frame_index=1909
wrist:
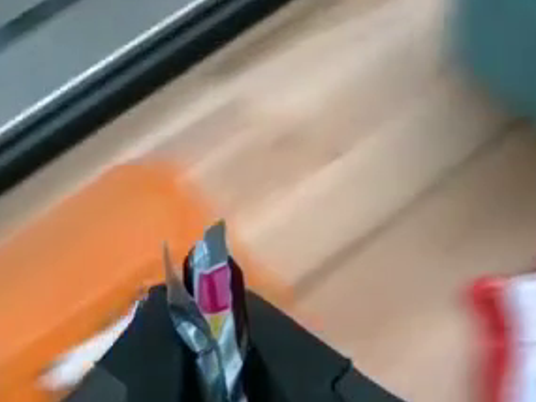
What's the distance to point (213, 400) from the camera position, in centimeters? 7.8 cm
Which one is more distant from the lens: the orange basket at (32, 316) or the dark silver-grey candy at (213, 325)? the orange basket
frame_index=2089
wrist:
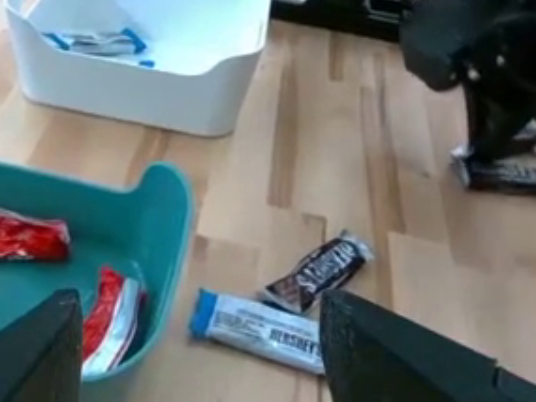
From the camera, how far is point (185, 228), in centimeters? 30.4 cm
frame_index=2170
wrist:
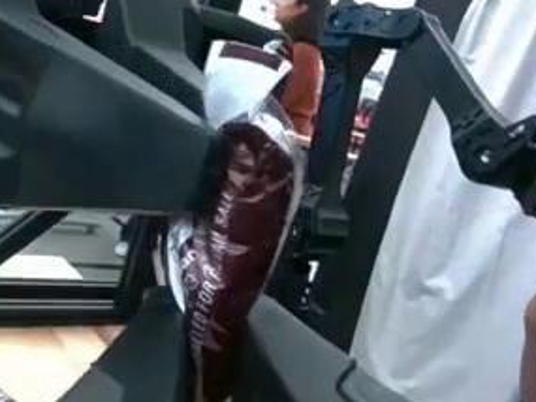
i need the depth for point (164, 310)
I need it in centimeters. 9.3 cm
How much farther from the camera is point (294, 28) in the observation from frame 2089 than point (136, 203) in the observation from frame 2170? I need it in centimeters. 54.5 cm
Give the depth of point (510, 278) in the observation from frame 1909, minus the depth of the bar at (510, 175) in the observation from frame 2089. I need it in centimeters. -24.8 cm
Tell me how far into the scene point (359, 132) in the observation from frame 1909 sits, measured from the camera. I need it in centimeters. 31.3 cm
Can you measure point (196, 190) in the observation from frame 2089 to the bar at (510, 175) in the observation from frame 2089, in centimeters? 24.5 cm
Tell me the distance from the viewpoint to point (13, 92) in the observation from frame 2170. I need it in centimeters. 9.9 cm
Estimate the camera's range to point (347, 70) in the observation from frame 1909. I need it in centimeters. 33.3 cm
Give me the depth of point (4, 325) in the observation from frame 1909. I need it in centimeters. 26.3 cm
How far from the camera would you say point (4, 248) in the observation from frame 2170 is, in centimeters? 51.9 cm
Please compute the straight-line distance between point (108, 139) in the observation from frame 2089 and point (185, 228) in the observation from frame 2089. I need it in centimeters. 18.3 cm
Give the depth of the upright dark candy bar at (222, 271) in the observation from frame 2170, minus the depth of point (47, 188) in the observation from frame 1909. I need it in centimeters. -21.2 cm
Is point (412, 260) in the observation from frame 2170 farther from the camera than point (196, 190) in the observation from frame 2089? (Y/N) Y
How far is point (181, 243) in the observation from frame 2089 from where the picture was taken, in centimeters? 29.6 cm
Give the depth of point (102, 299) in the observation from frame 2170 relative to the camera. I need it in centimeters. 65.0 cm
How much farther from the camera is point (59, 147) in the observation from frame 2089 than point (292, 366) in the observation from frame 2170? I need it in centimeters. 36.0 cm
